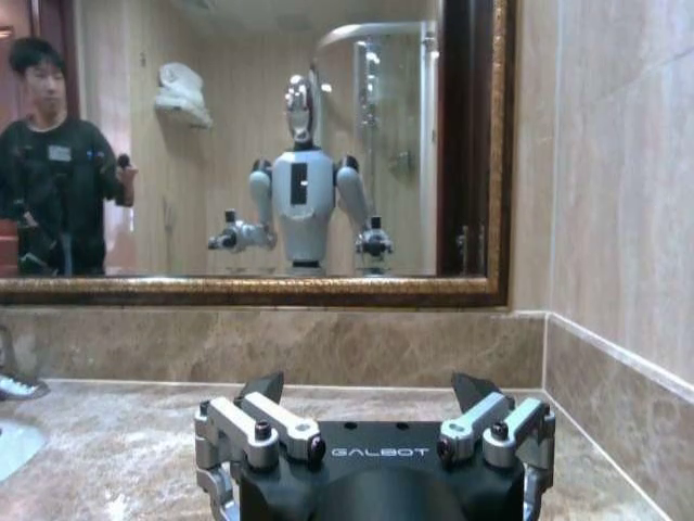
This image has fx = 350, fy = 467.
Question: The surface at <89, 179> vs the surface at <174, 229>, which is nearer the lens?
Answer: the surface at <89, 179>

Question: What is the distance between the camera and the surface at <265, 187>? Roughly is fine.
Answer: 5ft

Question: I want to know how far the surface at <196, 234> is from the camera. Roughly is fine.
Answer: 9ft

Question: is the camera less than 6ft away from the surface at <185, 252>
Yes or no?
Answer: no

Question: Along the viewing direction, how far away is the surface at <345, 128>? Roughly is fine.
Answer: 9ft

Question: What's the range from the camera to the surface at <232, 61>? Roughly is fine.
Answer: 9ft

